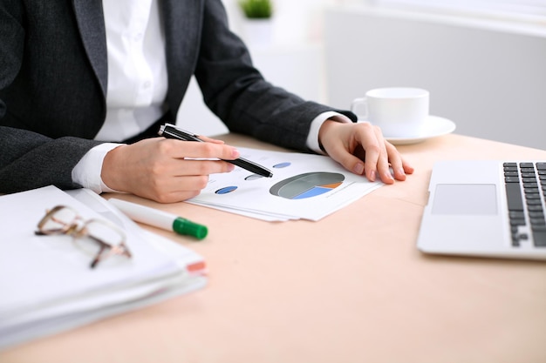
Input: what depth is the white saucer at pixel (427, 131) at
Give it in centimetres. Answer in JSON.
Output: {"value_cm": 143.4}
Input: what depth is the eyeglasses at pixel (85, 233) at
Give it in centimetres. Answer in JSON.
Output: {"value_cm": 100.9}
Input: what depth is the green highlighter marker at pixel (160, 218) at
Give it in centimetres. Answer in JSON.
Output: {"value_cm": 111.3}
Input: what depth is the white coffee cup at pixel (394, 110) at
Give it in centimetres. Answer in JSON.
Output: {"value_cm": 139.9}
